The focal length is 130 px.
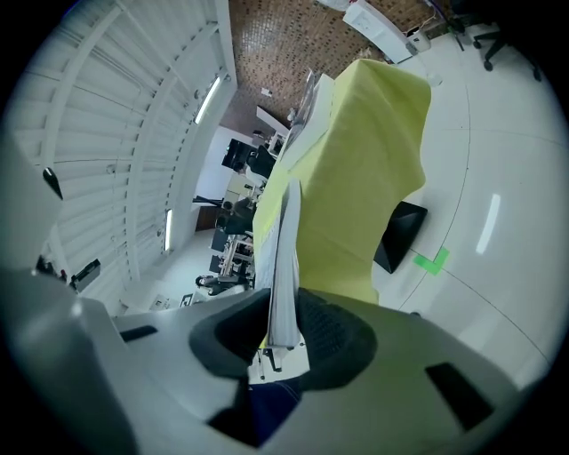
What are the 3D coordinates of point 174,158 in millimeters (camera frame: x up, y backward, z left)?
(1695, -2603, 2740)

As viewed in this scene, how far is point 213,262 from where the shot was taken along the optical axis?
357.5cm

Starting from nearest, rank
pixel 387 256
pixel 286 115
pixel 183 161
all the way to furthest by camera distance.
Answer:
pixel 387 256, pixel 183 161, pixel 286 115

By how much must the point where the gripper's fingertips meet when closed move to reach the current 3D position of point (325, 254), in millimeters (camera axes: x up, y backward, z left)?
(-6, -163, -93)

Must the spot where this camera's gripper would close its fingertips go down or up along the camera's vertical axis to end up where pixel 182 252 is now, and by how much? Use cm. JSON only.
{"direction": "down", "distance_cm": 88.8}

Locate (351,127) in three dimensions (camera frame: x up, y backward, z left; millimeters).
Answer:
(192, -210, -130)

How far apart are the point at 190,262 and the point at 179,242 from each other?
1002 millimetres

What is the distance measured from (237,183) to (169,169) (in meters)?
3.393

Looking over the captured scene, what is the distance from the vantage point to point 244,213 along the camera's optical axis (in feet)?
7.571

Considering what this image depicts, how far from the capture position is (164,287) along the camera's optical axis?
253.4 cm

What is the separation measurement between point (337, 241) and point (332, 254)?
1.21 inches

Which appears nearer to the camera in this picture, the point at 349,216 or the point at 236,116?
the point at 349,216

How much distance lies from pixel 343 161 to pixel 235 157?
8.888 meters

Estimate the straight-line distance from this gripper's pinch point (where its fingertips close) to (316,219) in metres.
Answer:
0.163

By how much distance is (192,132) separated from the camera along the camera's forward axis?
2.717 meters

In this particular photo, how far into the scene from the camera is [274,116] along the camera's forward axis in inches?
157.85

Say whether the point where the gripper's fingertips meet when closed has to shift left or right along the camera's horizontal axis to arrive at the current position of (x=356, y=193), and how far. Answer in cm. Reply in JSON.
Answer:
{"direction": "right", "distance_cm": 16.0}

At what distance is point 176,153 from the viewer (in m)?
2.578

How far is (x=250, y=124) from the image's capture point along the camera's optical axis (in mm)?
5432

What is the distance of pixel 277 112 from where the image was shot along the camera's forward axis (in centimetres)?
370.1

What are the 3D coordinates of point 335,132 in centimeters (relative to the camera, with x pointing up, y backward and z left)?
(16.9, -20.6, -9.3)

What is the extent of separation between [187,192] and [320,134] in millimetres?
4724

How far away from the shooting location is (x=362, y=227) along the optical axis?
0.288m

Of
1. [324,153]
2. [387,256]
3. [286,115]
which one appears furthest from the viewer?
[286,115]

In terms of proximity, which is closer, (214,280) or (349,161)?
(349,161)

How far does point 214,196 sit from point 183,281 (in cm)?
513.9

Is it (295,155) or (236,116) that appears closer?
(295,155)
